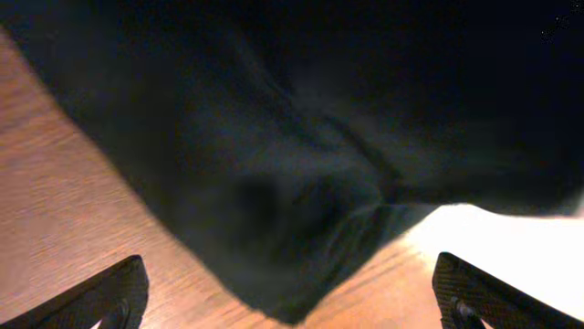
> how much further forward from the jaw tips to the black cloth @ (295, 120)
95 millimeters
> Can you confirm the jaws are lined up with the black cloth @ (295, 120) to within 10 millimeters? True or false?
False
